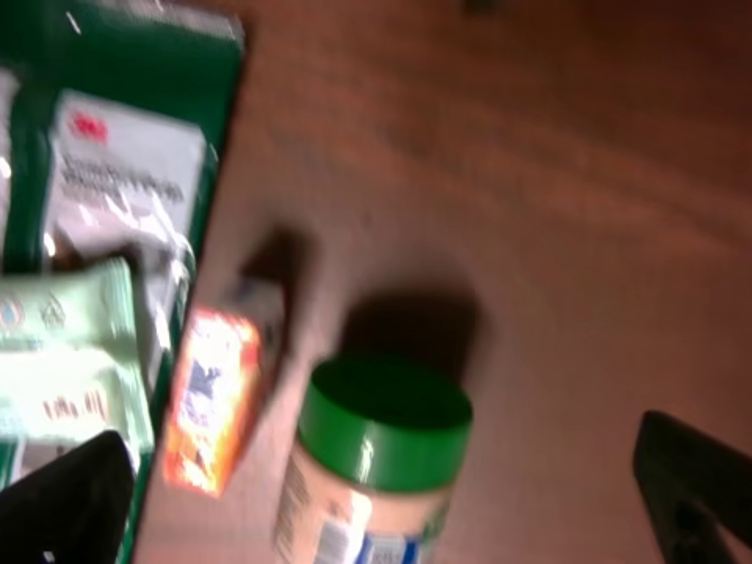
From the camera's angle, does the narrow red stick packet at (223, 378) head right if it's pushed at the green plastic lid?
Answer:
Yes.
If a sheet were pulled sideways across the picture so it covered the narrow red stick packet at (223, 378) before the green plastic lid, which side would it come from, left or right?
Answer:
Left.
